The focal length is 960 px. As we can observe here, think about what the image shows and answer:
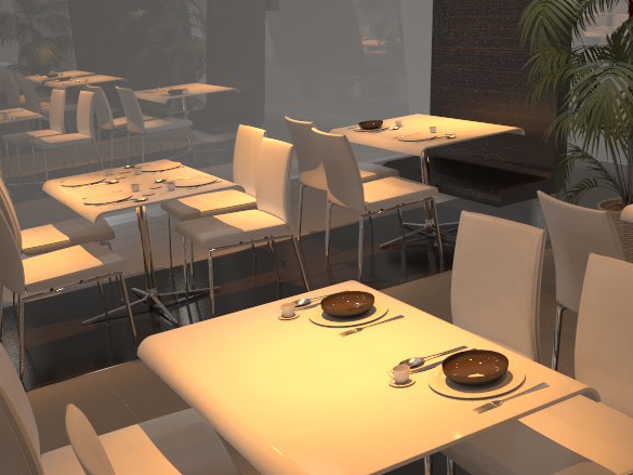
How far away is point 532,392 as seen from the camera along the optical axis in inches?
90.8

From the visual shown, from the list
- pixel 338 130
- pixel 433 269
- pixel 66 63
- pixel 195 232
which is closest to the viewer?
pixel 195 232

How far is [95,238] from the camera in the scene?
544 cm

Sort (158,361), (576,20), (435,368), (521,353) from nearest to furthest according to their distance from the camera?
(435,368) → (158,361) → (521,353) → (576,20)

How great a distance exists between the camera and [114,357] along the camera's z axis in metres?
4.89

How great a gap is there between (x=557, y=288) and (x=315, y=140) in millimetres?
2602

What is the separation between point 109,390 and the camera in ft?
14.8

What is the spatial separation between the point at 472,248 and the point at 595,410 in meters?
0.82

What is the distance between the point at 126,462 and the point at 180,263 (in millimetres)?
3646

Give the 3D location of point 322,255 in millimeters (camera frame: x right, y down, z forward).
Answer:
(44, 114, 6190)

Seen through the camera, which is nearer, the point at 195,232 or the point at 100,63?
the point at 195,232

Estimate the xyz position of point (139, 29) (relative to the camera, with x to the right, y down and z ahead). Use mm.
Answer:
(-1392, -1630, 7512)

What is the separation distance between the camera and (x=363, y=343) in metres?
2.73

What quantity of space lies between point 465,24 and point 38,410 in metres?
3.82

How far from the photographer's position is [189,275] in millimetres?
6102

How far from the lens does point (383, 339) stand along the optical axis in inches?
108

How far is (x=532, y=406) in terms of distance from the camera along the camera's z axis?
2.24m

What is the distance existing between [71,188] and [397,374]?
135 inches

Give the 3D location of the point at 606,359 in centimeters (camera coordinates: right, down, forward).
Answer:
(83, 35, 274)

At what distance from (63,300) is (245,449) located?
386 centimetres

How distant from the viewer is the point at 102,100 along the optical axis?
7495 mm

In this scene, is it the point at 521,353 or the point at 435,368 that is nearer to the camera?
the point at 435,368

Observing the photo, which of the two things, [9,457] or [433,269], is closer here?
[9,457]
